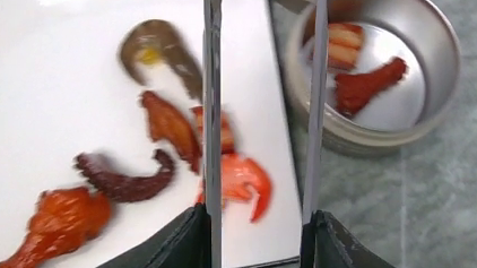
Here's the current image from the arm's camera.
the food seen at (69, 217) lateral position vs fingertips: Left 11.7 cm
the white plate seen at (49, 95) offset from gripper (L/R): Left 15.0 cm
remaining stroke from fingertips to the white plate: 14.2 cm
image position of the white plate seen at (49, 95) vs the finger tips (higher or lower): Higher
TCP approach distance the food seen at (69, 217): 5.8 cm
